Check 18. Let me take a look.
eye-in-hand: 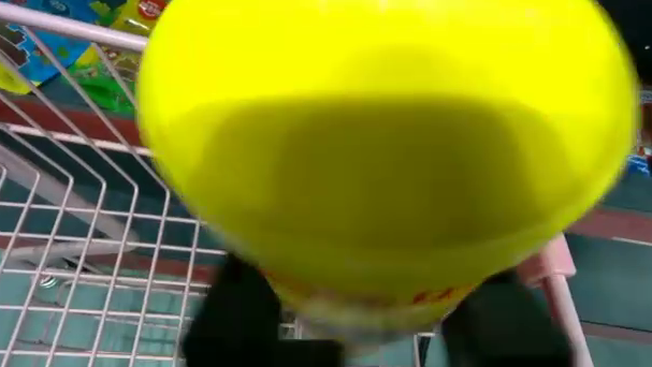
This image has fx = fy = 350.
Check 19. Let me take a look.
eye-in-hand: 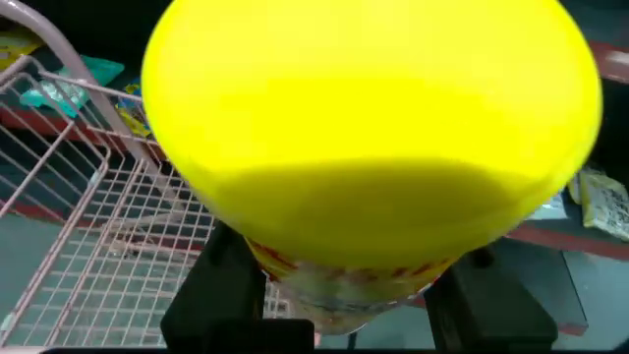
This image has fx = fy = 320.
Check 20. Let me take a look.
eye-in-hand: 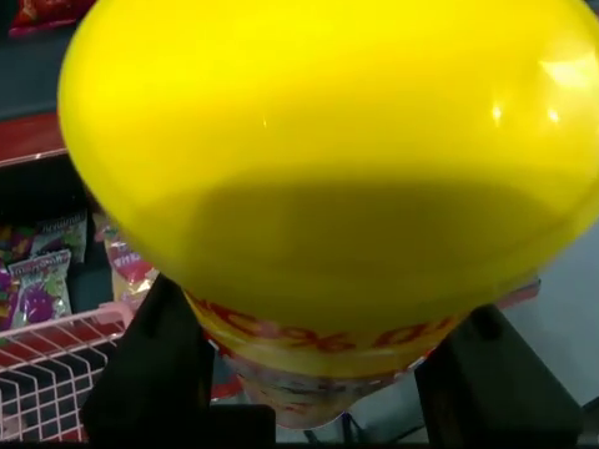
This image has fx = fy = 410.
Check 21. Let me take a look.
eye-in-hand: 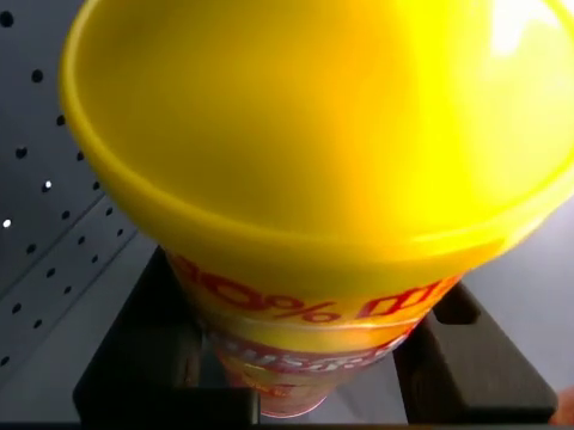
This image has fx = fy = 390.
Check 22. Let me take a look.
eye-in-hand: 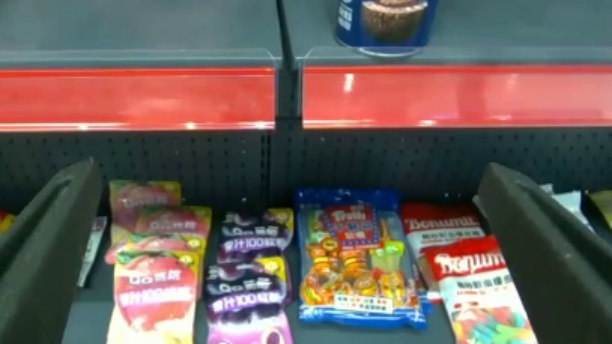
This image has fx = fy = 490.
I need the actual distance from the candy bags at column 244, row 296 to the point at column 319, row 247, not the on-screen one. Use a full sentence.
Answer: The real-world distance between the candy bags at column 244, row 296 and the point at column 319, row 247 is approximately 12.6 cm.
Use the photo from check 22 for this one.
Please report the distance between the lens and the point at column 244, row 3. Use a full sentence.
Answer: The range from the camera to the point at column 244, row 3 is 39.9 cm.
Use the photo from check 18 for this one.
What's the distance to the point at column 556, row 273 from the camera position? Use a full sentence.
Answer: The distance from the camera to the point at column 556, row 273 is 17.1 cm.
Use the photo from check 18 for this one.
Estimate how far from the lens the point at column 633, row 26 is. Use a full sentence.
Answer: The camera is separated from the point at column 633, row 26 by 51.7 cm.
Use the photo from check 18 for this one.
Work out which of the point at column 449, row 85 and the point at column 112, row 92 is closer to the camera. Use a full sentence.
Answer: Looking at the point at column 449, row 85 and the point at column 112, row 92, what sits nearer the lens is the point at column 449, row 85.
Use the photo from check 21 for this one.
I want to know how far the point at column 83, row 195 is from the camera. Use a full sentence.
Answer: Measured from the camera, the point at column 83, row 195 is 23.9 cm away.
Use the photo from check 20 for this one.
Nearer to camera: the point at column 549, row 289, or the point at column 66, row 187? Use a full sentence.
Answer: Of the point at column 549, row 289 and the point at column 66, row 187, the camera is closer to the point at column 66, row 187.
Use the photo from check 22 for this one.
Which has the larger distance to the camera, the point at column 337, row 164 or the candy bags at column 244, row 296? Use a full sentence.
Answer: Of the point at column 337, row 164 and the candy bags at column 244, row 296, the more remote from the camera is the point at column 337, row 164.
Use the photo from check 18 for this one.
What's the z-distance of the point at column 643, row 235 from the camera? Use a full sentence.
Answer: Looking through the camera, the point at column 643, row 235 is about 44.0 cm away.
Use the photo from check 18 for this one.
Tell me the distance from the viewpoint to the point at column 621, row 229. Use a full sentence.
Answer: The depth at the point at column 621, row 229 is 43.2 cm.
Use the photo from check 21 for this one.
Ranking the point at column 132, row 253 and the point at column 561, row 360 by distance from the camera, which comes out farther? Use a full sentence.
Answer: Between the point at column 132, row 253 and the point at column 561, row 360, the more distant from the lens is the point at column 132, row 253.
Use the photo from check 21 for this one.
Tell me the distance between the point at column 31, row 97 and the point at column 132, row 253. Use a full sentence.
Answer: The real-world distance between the point at column 31, row 97 and the point at column 132, row 253 is approximately 12.4 cm.
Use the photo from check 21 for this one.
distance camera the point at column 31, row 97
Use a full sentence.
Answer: The point at column 31, row 97 lies at roughly 19.0 cm from the camera.
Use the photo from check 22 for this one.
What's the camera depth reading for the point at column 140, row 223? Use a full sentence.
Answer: The photo places the point at column 140, row 223 at a depth of 72.4 cm.
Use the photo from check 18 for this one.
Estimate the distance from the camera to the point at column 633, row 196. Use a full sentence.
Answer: The point at column 633, row 196 lies at roughly 43.3 cm from the camera.
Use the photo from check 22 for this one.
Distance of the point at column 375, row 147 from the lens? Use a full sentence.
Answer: The point at column 375, row 147 has a depth from the camera of 75.1 cm.
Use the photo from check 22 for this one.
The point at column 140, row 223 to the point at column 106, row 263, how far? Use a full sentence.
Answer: Taking depth into account, the point at column 140, row 223 and the point at column 106, row 263 are 8.2 cm apart.
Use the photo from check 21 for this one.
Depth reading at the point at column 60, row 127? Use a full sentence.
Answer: The depth of the point at column 60, row 127 is 20.9 cm.
